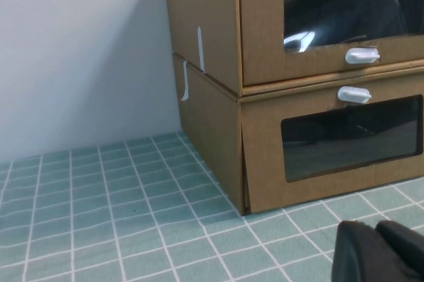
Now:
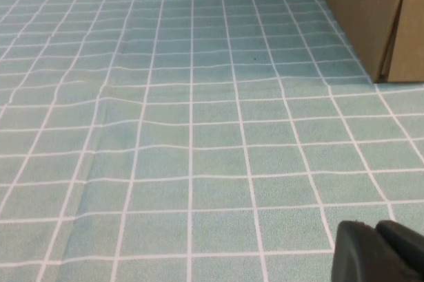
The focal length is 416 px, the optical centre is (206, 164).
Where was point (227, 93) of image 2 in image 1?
[109, 252]
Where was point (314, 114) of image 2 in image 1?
[194, 258]
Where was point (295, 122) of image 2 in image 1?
[177, 270]
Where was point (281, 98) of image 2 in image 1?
[162, 246]
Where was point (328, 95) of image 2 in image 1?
[204, 235]
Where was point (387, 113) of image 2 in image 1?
[257, 243]
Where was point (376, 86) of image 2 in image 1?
[243, 218]
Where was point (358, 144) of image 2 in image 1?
[236, 281]
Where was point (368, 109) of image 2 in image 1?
[240, 242]
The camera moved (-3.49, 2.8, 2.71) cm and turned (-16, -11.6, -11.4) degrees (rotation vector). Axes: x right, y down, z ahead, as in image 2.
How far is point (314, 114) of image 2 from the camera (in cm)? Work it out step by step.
In image 1: (194, 258)
Lens distortion: small
With the camera's turn undone = (194, 258) rotated by (16, 11.6, 11.4) degrees = (272, 145)
Parallax in x = 272 − 314 = -42 px
Pixels from centre = 272 − 206 = 66 px
Depth = (focal length × move right − pixels from centre × move ahead) ÷ parallax = (416 × (-3.49) − 66 × 2.71) ÷ (-42) = (-1451.84 − 178.86) ÷ (-42) = -1630.7 ÷ (-42) = 38.8 cm
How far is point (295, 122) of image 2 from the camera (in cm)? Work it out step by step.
In image 1: (177, 270)
Lens distortion: small
With the camera's turn undone = (177, 270) rotated by (16, 11.6, 11.4) degrees = (253, 153)
Parallax in x = 253 − 295 = -42 px
Pixels from centre = 253 − 206 = 47 px
Depth = (focal length × move right − pixels from centre × move ahead) ÷ parallax = (416 × (-3.49) − 47 × 2.71) ÷ (-42) = (-1451.84 − 127.37) ÷ (-42) = -1579.21 ÷ (-42) = 37.6 cm
